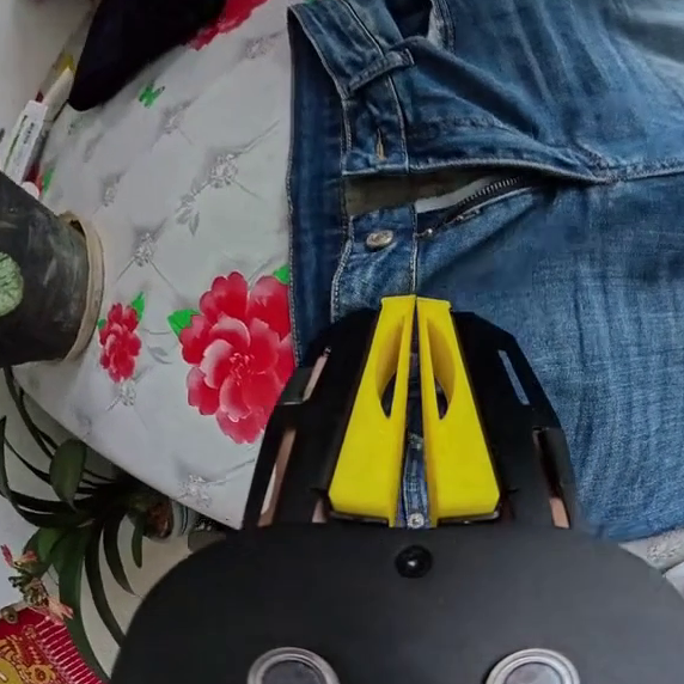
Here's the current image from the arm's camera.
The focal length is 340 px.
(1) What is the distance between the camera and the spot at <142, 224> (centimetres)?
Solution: The depth of the spot at <142, 224> is 30.9 cm.
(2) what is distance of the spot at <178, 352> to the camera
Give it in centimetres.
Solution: The range from the camera to the spot at <178, 352> is 28.6 cm.
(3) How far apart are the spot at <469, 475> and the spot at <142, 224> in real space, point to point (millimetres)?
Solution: The distance from the spot at <469, 475> to the spot at <142, 224> is 368 mm.
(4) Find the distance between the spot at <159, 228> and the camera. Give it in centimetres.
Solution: Along the camera's viewing axis, the spot at <159, 228> is 29.9 cm out.
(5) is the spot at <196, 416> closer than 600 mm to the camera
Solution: Yes.
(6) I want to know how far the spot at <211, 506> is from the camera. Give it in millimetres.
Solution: The z-distance from the camera to the spot at <211, 506> is 278 mm.
